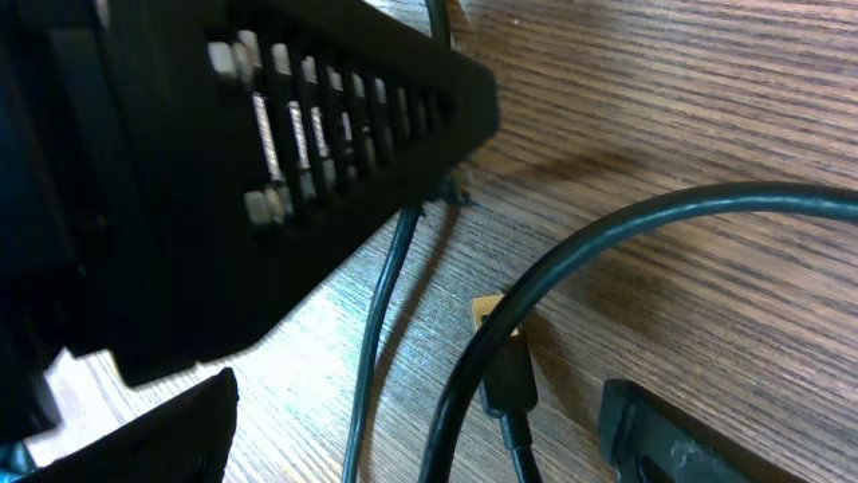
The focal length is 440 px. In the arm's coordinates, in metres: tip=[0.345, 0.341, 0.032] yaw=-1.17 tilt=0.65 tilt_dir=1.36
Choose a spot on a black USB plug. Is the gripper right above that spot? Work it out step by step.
Black USB plug: pixel (507, 387)
Spot straight below the gripper: (474, 364)
Gap right in the picture ≈ 0.009 m
Gap up in the picture ≈ -0.005 m
Picture right, in the arm's axes = (cos(yaw), sin(yaw)) = (cos(-1.17), sin(-1.17)) = (0.390, -0.921)
Picture up, in the arm's axes = (-sin(yaw), cos(yaw)) = (0.921, 0.390)
Move = gap right × picture right + gap up × picture up = 0.009 × (0.390, -0.921) + (-0.005) × (0.921, 0.390) = (-0.001, -0.010) m
Goal = tip + move = (0.345, 0.341) + (-0.001, -0.010) = (0.344, 0.331) m
Length of the move = √((-0.001)² + (-0.010)²) = 0.010 m
Lined up (within 0.02 m)? 0.010 < 0.02, so yes
